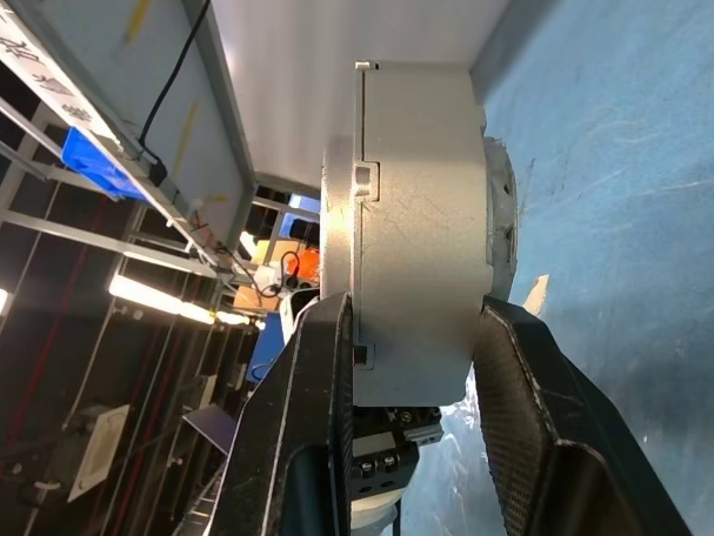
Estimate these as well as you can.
distant one of point x=446, y=355, point x=25, y=38: point x=25, y=38
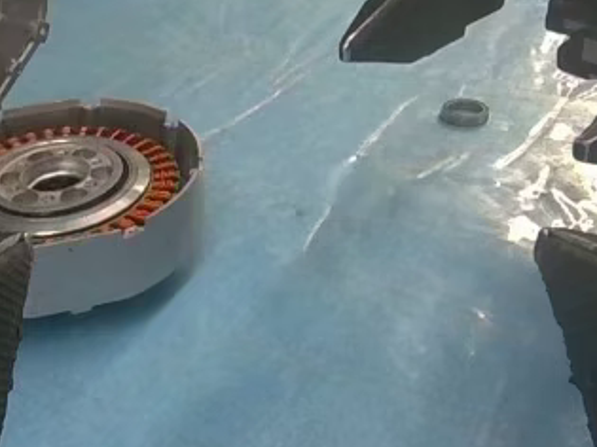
distant one of point x=194, y=99, point x=306, y=309: point x=194, y=99
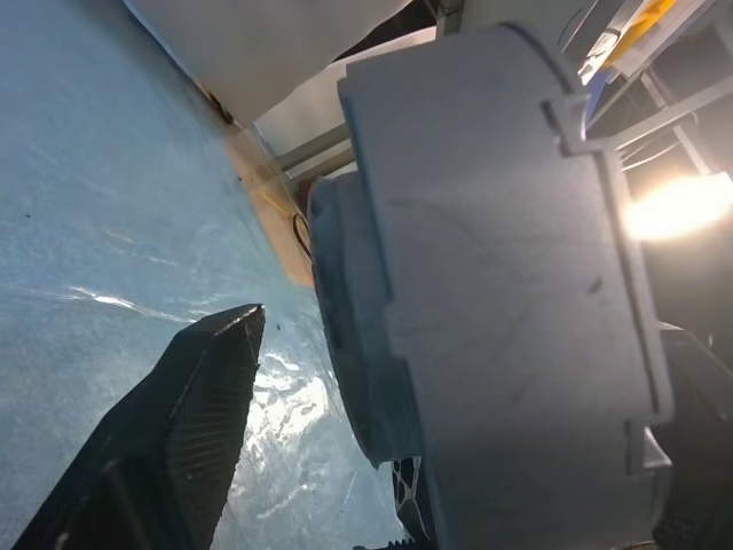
distant one of point x=387, y=105, point x=84, y=139: point x=84, y=139
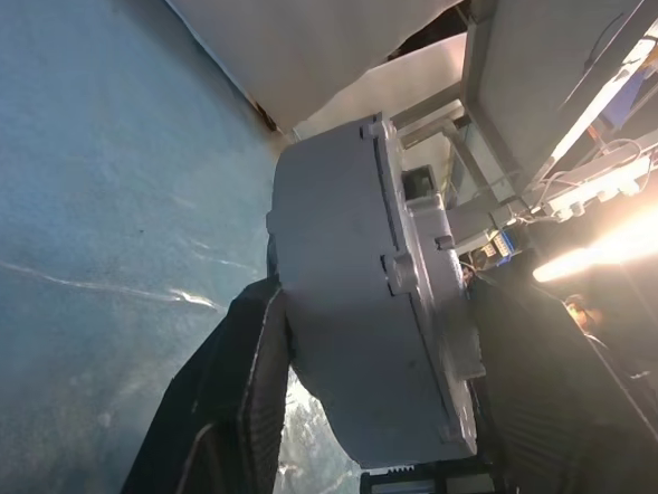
distant one of point x=365, y=238, point x=112, y=170: point x=112, y=170
